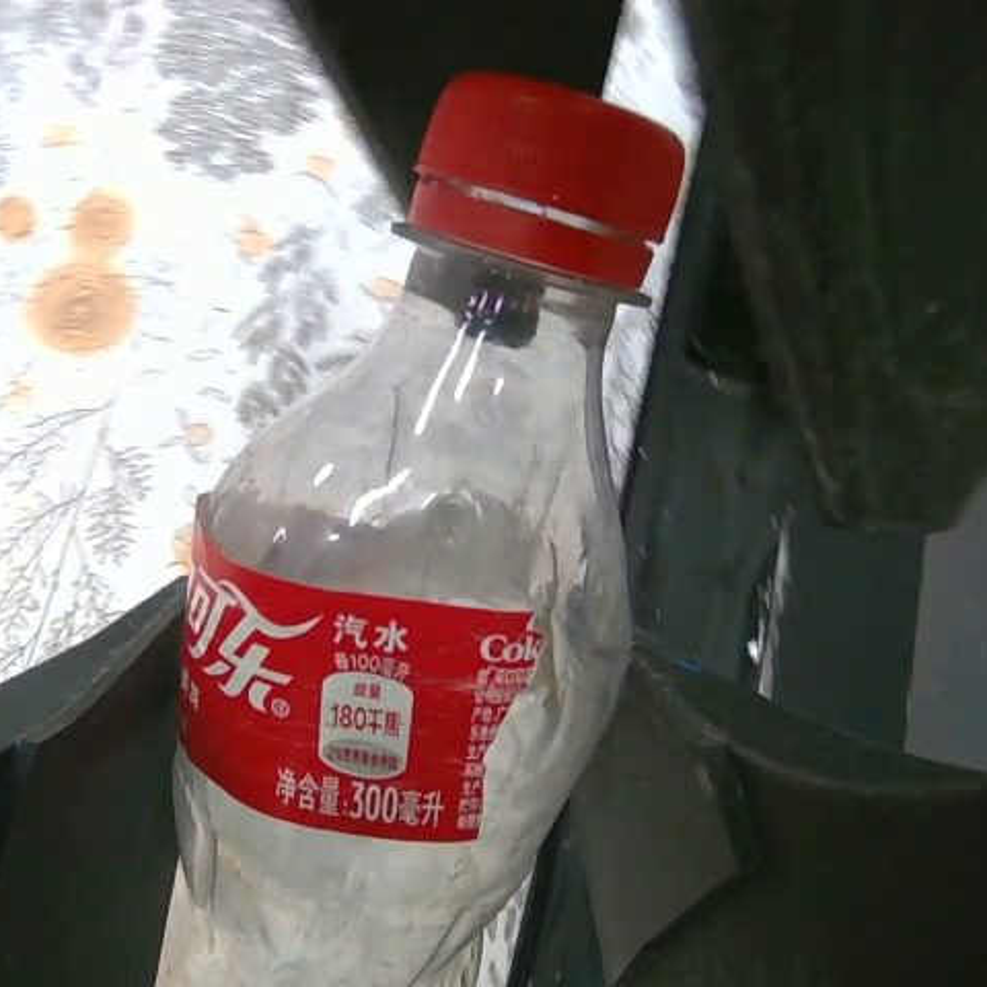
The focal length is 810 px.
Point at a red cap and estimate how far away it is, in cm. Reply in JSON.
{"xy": [550, 144], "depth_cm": 8.1}
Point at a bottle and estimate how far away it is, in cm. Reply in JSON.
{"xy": [408, 648], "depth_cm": 8.4}
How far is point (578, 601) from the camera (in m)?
0.091
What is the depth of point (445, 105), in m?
0.088
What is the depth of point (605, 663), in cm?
9.6
